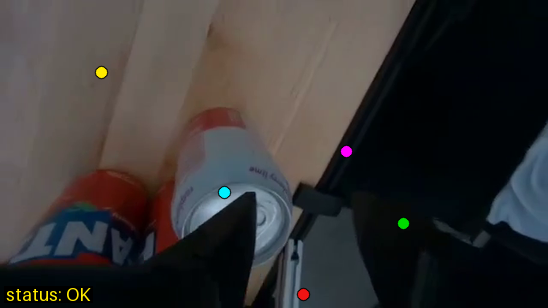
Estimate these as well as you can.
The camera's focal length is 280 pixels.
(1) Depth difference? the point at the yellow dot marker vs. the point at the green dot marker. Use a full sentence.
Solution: The front-to-back separation from the point at the green dot marker back to the point at the yellow dot marker is 12.7 cm.
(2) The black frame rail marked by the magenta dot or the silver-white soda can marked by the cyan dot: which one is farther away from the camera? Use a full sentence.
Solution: Looking at the black frame rail marked by the magenta dot and the silver-white soda can marked by the cyan dot, the one further back is the black frame rail.
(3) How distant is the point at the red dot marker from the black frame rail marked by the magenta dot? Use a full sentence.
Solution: The actual distance between the black frame rail marked by the magenta dot and the point at the red dot marker is close to 20.5 cm.
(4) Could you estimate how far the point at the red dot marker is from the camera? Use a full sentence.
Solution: The point at the red dot marker sits 36.2 cm from the camera.
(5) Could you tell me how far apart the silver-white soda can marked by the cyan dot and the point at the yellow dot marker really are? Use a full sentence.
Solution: The estimated distance from the point at the yellow dot marker to the silver-white soda can marked by the cyan dot is 15.0 cm.
